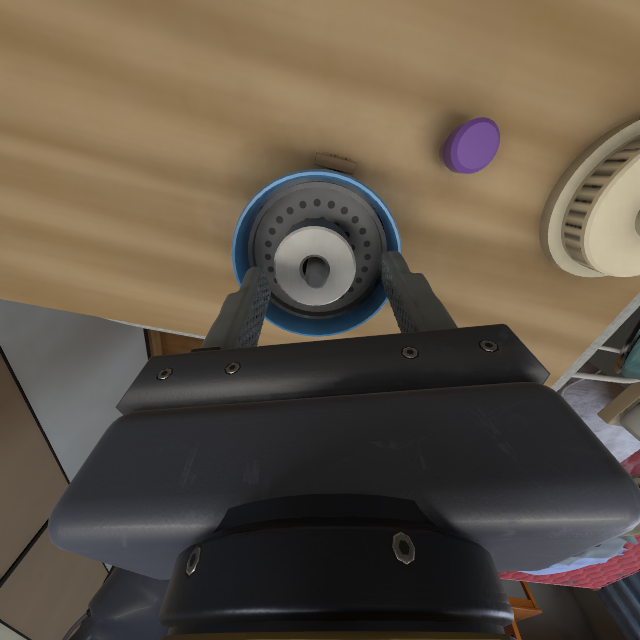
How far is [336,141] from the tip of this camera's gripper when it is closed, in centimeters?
11.8

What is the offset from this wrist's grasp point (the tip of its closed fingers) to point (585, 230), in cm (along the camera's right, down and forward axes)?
(20.2, -4.0, 3.8)

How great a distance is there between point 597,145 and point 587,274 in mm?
109

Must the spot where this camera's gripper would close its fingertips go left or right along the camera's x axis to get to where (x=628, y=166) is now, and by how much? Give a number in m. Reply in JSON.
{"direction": "right", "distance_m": 0.209}

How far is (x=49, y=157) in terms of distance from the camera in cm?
21.0

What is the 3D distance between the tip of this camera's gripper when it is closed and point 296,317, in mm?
68

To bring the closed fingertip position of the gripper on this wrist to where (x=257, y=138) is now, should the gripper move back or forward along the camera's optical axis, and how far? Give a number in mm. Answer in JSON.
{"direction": "forward", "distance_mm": 40}

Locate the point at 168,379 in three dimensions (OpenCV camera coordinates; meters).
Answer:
(-0.044, 0.017, 0.074)

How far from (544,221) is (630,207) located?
0.157ft

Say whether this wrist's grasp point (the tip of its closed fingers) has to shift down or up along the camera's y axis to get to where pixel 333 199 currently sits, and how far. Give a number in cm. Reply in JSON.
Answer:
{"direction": "up", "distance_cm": 5.6}

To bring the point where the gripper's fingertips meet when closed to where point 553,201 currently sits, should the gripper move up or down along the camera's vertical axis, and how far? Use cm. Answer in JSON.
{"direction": "up", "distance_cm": 6.9}

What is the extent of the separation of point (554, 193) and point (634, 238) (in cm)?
6.6

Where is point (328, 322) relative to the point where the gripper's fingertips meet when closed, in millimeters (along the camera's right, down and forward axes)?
(5, 31, 55)

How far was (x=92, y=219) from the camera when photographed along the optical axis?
234 millimetres

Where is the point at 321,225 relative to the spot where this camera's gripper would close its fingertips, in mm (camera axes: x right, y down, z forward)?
(-1, -32, 4)

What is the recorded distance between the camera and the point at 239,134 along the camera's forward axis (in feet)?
0.66

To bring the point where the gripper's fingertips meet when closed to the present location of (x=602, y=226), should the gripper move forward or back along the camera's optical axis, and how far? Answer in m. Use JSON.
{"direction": "forward", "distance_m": 0.034}

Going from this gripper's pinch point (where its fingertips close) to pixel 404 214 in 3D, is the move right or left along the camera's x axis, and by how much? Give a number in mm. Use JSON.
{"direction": "right", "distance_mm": 72}

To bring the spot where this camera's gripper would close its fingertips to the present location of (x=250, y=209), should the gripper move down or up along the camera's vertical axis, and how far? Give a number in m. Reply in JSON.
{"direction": "up", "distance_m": 0.039}

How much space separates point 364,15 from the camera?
0.549 ft
